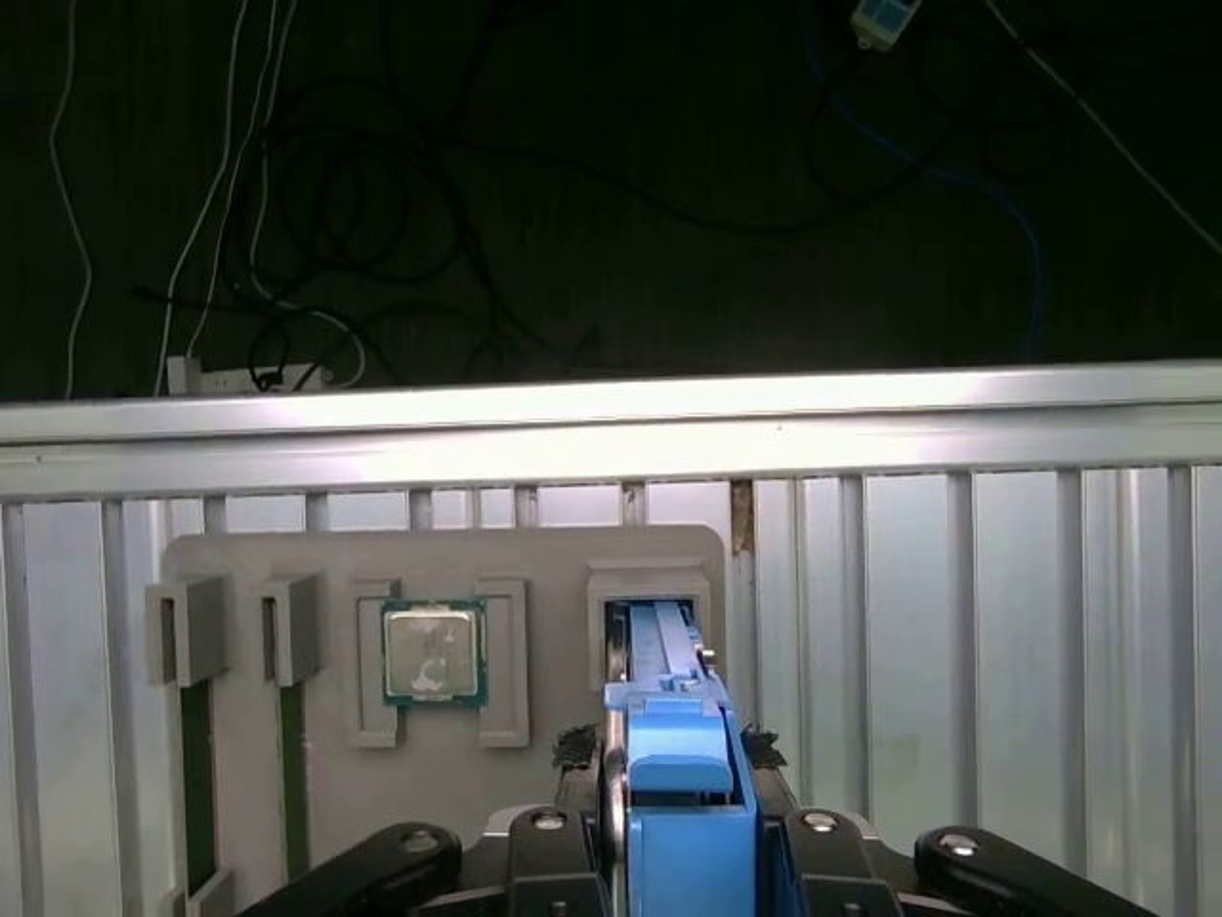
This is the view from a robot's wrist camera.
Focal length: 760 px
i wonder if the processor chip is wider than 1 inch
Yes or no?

Yes.

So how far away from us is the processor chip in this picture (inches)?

10.3 inches.

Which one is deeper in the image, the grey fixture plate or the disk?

The grey fixture plate.

